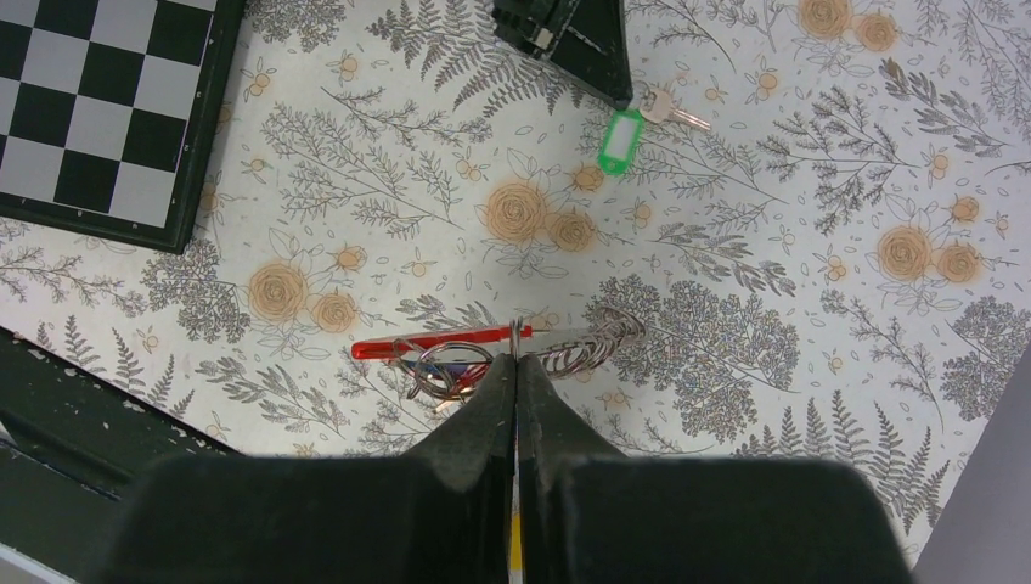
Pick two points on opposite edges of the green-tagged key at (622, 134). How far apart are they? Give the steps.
Physical size ≈ 4.6 cm
Edges: (611, 174), (630, 111)
Size in pixels = sqrt((630 - 611)^2 + (174 - 111)^2) = 66 px
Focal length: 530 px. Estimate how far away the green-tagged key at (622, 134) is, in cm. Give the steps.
Distance = focal length * physical size / size in pixels = 530 * 4.6 / 66 = 36.9 cm
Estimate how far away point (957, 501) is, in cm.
37.5
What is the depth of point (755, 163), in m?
0.372
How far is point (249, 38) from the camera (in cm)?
36.1
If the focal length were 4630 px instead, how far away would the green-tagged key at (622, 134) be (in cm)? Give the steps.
Distance = focal length * physical size / size in pixels = 4630 * 4.6 / 66 = 322.7 cm
